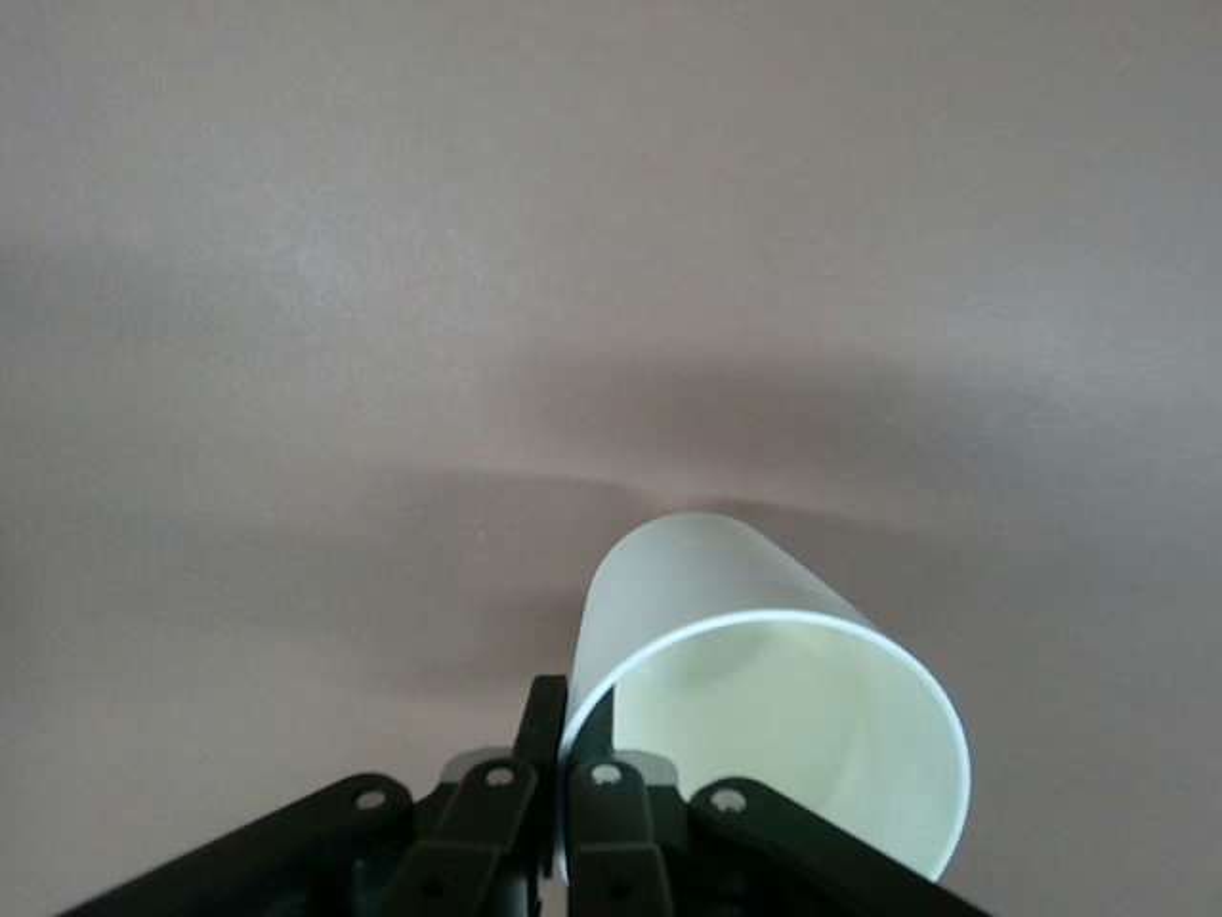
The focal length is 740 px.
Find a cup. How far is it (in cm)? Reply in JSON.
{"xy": [745, 673], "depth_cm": 20.8}
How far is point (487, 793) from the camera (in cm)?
11.2
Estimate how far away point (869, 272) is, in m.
0.225
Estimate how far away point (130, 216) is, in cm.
21.8
